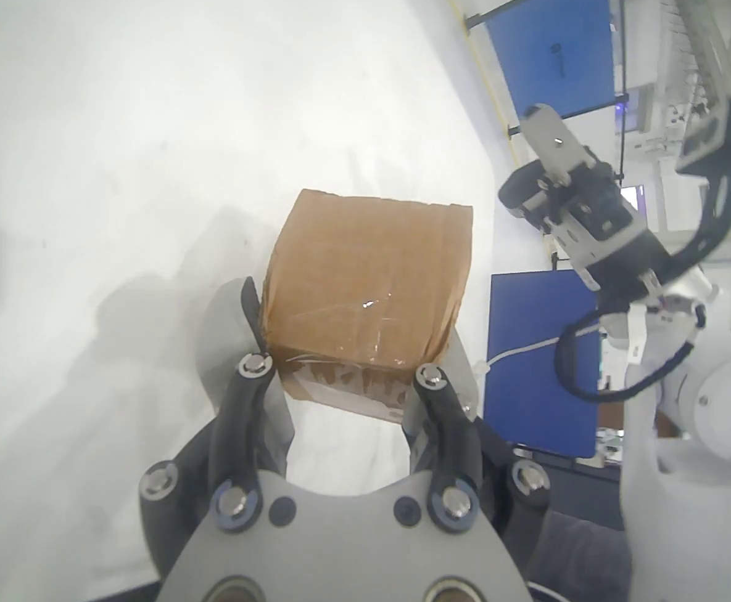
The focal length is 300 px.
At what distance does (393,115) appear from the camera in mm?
343

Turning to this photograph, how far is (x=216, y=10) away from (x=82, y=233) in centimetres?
16.8

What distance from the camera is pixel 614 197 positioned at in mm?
195

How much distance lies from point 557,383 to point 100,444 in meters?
0.74

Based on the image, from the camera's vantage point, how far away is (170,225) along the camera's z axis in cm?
15.4

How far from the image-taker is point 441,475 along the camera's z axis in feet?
0.21

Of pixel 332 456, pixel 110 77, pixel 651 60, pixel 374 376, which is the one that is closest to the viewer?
pixel 374 376

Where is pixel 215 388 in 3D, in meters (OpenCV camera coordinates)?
(-0.052, 0.031, 0.099)

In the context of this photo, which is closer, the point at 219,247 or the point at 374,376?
the point at 374,376

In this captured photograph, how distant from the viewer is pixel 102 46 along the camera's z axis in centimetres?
12.7

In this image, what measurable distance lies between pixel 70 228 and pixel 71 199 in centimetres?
1.3

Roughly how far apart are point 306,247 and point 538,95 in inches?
150.32

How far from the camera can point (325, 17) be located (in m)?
0.26

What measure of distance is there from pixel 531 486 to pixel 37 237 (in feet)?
0.65

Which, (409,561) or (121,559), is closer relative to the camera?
(409,561)

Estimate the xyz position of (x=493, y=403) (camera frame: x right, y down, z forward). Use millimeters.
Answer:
(286, 230, 661)

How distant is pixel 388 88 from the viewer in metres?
0.34

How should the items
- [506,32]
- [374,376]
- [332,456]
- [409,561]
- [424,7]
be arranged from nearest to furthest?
[409,561], [374,376], [332,456], [424,7], [506,32]

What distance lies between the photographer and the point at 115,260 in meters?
0.13

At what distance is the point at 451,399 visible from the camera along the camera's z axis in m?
0.09

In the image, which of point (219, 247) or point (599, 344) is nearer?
point (219, 247)

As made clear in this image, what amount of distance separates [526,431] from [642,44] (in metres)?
4.50

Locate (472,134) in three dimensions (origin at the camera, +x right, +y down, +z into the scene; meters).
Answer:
(0.198, -0.309, 0.555)
